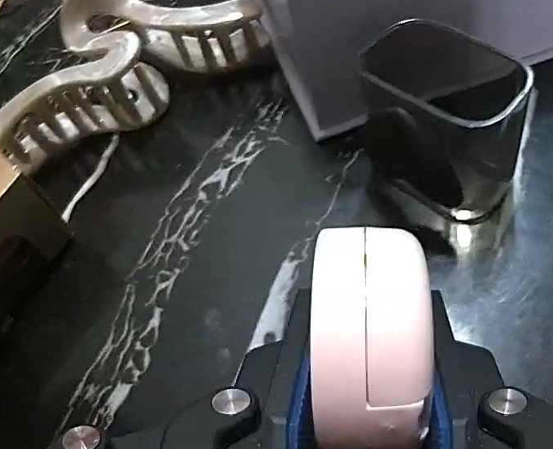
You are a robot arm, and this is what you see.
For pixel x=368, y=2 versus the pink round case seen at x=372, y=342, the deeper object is pixel x=368, y=2.
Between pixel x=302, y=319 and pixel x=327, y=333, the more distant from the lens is pixel x=302, y=319.
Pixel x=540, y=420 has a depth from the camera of 3 inches.
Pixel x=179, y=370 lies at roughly 6 inches from the camera.
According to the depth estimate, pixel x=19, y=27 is 12 inches from the camera.
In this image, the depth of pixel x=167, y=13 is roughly 7 inches.
